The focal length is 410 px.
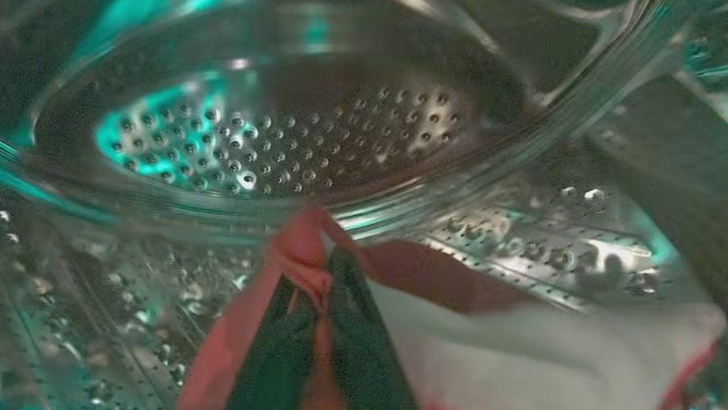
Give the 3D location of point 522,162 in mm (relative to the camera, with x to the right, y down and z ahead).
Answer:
(113, -31, 303)

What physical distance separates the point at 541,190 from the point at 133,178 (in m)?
0.305

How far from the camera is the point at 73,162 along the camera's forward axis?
289 mm

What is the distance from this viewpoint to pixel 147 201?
31.9 centimetres

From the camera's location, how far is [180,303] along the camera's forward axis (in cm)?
28.1

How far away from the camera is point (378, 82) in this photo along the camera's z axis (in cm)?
28.0

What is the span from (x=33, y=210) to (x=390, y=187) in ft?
0.856

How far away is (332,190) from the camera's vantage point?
340mm

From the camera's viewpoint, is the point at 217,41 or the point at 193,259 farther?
the point at 193,259

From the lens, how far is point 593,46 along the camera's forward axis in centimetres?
27.1

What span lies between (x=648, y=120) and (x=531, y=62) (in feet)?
0.254

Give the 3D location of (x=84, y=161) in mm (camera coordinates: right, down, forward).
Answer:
(-210, -33, 290)

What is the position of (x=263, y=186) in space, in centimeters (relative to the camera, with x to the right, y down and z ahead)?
(-8.4, -1.5, 33.4)

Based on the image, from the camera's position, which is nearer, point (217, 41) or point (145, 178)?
point (217, 41)

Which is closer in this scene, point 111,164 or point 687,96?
point 687,96

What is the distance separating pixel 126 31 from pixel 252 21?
0.075m

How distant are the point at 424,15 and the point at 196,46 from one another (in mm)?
140

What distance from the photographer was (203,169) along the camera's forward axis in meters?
0.314

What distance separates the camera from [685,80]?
24.8 centimetres

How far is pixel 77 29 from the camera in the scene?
0.741 feet
